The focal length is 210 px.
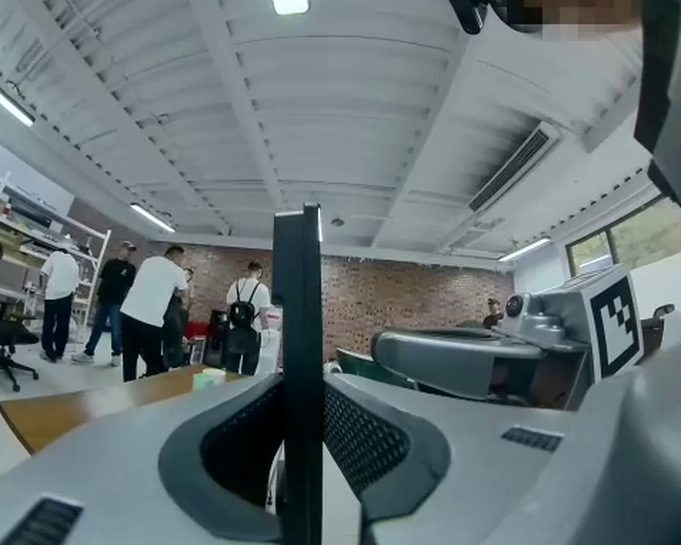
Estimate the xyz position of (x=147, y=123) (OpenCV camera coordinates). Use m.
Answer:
(-2.064, -1.642, 1.460)

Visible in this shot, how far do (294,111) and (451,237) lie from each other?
331.5 cm

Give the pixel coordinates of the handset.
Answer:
(297, 368)

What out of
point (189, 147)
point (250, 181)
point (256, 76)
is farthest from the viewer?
point (250, 181)

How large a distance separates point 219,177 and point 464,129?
3022mm

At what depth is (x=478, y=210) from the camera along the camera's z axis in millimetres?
2587

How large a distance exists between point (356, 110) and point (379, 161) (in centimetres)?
73.3

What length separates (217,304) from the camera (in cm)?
392.8

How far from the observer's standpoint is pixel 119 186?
232.4 centimetres

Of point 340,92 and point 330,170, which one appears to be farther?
point 330,170

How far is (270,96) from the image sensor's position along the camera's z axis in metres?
1.475

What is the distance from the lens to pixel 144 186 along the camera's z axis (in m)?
2.437

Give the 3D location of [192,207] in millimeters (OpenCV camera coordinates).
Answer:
(-2520, -1105, 3037)

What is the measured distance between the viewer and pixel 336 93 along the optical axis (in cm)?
150.1

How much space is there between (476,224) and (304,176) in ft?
9.148

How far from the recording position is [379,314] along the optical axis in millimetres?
4099

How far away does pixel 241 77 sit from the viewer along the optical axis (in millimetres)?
1229

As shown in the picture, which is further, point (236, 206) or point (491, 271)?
point (491, 271)
